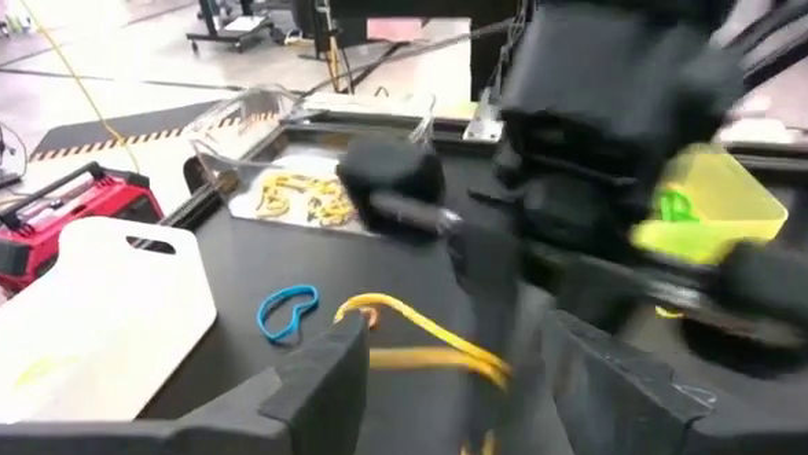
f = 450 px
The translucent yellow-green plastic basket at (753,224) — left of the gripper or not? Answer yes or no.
No.
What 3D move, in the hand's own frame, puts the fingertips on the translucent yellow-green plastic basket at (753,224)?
Right 27.5 cm, down 5.1 cm, forward 26.4 cm.
